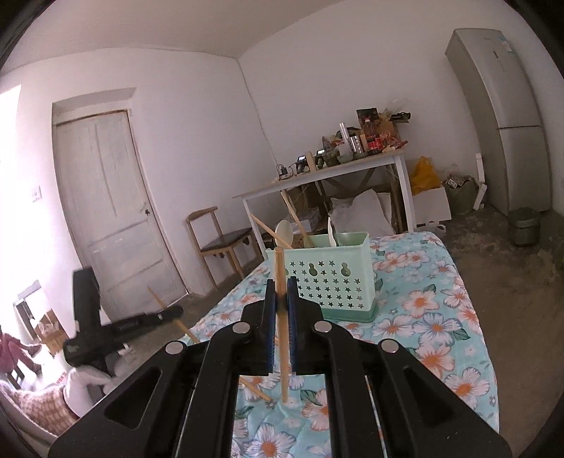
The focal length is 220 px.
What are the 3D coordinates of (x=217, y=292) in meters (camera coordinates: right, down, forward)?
(-0.536, 0.519, 1.779)

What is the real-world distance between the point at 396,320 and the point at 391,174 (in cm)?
165.4

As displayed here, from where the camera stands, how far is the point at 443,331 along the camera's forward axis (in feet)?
0.70

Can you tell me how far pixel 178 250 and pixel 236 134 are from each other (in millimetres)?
1498

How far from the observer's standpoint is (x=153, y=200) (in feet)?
5.43

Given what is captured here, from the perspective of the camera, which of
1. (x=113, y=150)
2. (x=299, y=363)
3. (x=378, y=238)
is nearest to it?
(x=299, y=363)

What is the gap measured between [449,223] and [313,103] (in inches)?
75.69

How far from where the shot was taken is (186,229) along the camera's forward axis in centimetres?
182.9

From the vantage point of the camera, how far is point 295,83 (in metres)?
2.19

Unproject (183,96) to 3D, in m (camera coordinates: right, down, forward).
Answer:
(-1.035, -1.469, 1.832)

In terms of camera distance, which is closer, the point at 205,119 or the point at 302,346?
the point at 302,346

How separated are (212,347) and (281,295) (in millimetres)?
53

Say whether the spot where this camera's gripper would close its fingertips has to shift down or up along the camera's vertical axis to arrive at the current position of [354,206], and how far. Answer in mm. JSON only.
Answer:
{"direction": "up", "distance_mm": 247}

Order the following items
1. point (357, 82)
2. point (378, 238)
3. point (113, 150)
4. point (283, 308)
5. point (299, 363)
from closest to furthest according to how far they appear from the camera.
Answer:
point (299, 363) → point (283, 308) → point (378, 238) → point (113, 150) → point (357, 82)

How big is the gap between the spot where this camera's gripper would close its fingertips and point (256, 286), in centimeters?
44.7

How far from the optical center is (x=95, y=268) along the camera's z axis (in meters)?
1.27

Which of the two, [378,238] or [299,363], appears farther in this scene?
[378,238]

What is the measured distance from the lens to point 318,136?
2.30m

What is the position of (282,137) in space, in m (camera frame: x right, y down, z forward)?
(0.037, -1.218, 2.585)

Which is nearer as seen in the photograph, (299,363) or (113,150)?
(299,363)

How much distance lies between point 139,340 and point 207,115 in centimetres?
231.1

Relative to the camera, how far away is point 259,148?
2.63 m

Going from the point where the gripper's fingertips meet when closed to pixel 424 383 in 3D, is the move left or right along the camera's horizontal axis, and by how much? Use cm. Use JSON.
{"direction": "right", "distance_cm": 4.5}

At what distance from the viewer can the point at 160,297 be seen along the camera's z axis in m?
1.71

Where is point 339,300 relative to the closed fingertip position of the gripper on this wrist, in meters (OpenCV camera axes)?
(0.100, 0.077, 0.213)

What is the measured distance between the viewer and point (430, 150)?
164.5cm

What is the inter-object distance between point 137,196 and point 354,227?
6.104 ft
